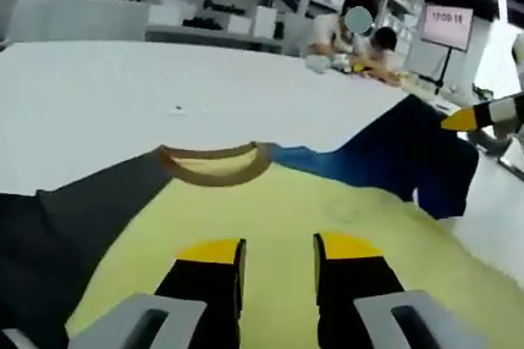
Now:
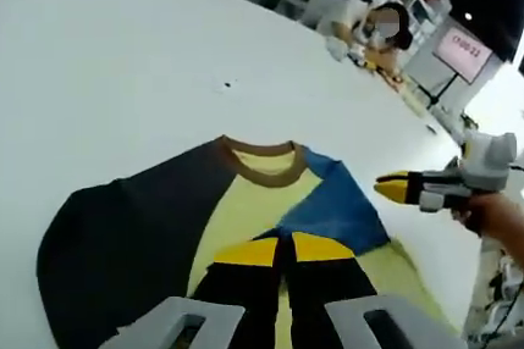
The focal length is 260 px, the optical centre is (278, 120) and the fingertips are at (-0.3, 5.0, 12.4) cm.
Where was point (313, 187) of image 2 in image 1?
[284, 179]
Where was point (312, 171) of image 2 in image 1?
[281, 165]
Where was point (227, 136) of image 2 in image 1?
[167, 146]
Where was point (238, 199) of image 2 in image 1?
[177, 201]
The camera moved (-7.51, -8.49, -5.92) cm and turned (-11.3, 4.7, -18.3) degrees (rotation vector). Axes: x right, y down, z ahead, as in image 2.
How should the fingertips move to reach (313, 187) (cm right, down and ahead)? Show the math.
Match in image 1: (284, 179)
Lens distortion: small
With the camera's turn undone = (284, 179) rotated by (11.3, -4.7, 18.3) degrees = (253, 123)
Shift in y = 123 − 187 = -64 px
Pixels from centre = 123 − 120 = 3 px
Depth = (focal length × move down − pixels from centre × move ahead) / shift = (260 × (-8.49) − 3 × (-5.92)) / (-64) = (-2207.4 − (-17.76)) / (-64) = -2189.64 / (-64) = 34.2 cm
Right of the camera ≈ 4.7 cm
Down from the camera ≈ 9.0 cm
Offset = (right, down, depth) − fingertips = (4.7, 9.0, 34.2) − (-0.3, 5.0, 12.4) = (5.0, 4.0, 21.8) cm
Between the fingers? no
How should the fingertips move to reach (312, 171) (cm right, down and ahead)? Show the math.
Match in image 1: (281, 165)
Lens distortion: small
With the camera's turn undone = (281, 165) rotated by (11.3, -4.7, 18.3) degrees = (254, 109)
Shift in y = 109 − 171 = -62 px
Pixels from centre = 109 − 120 = -11 px
Depth = (focal length × move down − pixels from centre × move ahead) / shift = (260 × (-8.49) − (-11) × (-5.92)) / (-62) = (-2207.4 − 65.12) / (-62) = -2272.52 / (-62) = 36.7 cm
Right of the camera = (x − centre x) × depth / focal length = (312 − 278) × 36.7 / 260 = 4.8 cm
Down from the camera = (y − centre y) × depth / focal length = (171 − 120) × 36.7 / 260 = 7.2 cm
Offset = (right, down, depth) − fingertips = (4.8, 7.2, 36.7) − (-0.3, 5.0, 12.4) = (5.1, 2.2, 24.3) cm
Between the fingers? no
